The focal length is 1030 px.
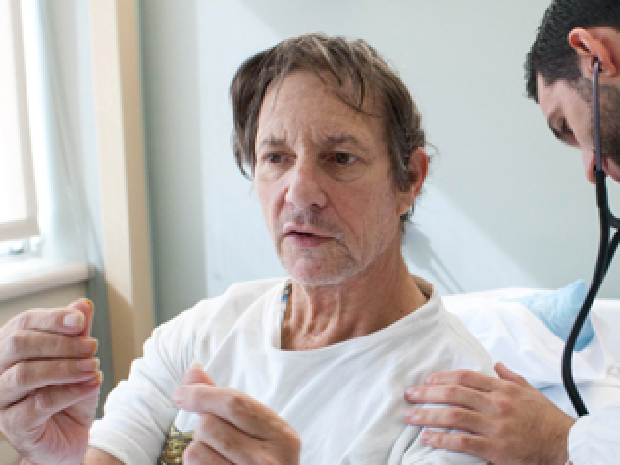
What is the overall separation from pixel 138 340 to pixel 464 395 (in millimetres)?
1994

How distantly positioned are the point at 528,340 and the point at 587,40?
93 cm

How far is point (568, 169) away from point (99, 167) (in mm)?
1291

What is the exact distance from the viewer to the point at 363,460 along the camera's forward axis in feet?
3.75

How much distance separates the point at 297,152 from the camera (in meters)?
1.26

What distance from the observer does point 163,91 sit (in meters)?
3.06

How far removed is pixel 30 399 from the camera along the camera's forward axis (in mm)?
1095

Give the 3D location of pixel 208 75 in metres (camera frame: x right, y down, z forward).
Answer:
(-0.28, -0.44, 3.01)

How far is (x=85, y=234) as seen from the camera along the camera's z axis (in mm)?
3012

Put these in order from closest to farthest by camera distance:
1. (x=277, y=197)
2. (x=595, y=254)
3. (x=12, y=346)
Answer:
(x=12, y=346)
(x=277, y=197)
(x=595, y=254)

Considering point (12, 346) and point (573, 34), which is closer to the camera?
point (12, 346)

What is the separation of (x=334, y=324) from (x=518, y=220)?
147 cm

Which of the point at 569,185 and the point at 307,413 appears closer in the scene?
the point at 307,413

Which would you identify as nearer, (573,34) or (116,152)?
(573,34)

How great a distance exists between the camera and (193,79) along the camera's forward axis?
303cm

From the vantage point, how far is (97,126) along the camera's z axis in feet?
9.74

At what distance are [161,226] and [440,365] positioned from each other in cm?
199

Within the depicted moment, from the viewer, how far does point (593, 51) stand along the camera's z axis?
52.0 inches

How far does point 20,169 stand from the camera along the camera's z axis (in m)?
2.91

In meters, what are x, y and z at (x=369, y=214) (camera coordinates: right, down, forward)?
(0.07, -0.02, 1.25)

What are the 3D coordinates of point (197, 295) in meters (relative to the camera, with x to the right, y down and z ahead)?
(-0.33, 0.19, 3.09)

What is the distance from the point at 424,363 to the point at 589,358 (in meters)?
0.99

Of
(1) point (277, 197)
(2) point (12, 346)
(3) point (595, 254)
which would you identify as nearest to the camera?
(2) point (12, 346)
